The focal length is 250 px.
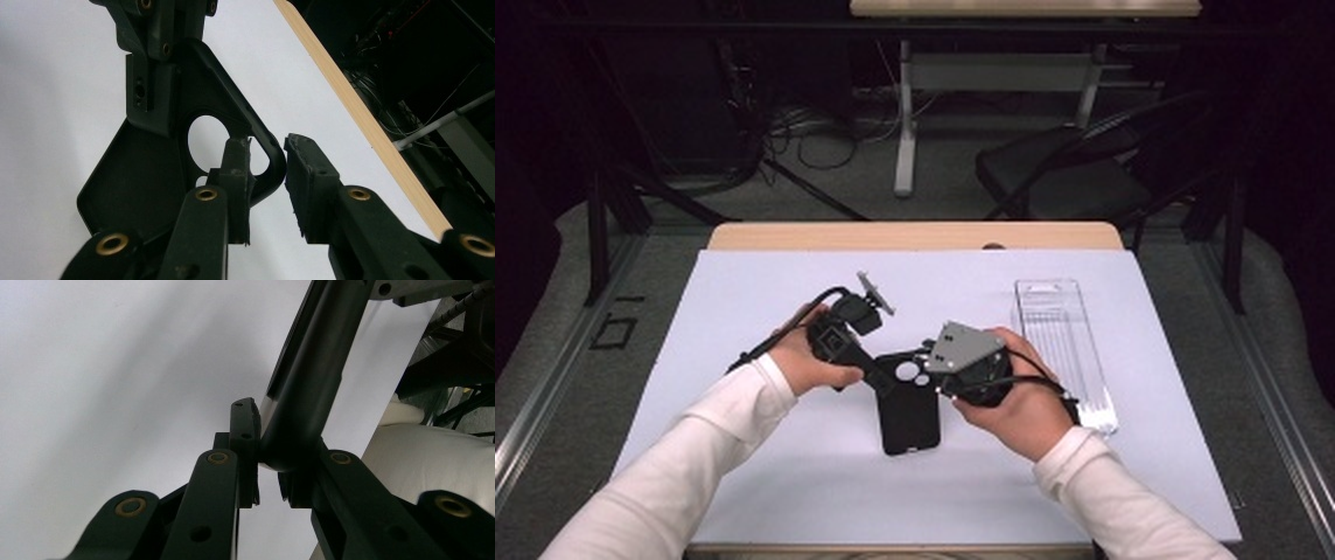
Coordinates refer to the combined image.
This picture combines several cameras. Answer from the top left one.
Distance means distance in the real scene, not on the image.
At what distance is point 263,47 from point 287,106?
122mm

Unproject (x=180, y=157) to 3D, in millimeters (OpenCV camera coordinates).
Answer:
(-30, 8, 116)

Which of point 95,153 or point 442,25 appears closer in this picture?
point 95,153

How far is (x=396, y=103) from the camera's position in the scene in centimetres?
159.9

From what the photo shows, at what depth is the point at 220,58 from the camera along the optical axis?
0.361 m

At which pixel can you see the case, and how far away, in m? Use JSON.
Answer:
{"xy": [135, 169], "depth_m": 0.140}

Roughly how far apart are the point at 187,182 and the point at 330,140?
0.948 ft

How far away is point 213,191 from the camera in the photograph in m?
0.069

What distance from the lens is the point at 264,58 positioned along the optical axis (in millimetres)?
405

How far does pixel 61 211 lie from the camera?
0.192 metres

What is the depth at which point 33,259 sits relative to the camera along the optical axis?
0.564 ft

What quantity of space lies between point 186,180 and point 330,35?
1.660 m

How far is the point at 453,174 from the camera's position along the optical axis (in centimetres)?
175.4

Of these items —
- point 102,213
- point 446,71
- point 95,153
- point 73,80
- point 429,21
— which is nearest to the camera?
point 102,213

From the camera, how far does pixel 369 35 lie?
175.5 cm

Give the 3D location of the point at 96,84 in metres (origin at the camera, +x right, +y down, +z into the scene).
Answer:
(-0.154, -0.056, 0.258)

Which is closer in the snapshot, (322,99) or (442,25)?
(322,99)

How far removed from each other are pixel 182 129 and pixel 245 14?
1.314 ft
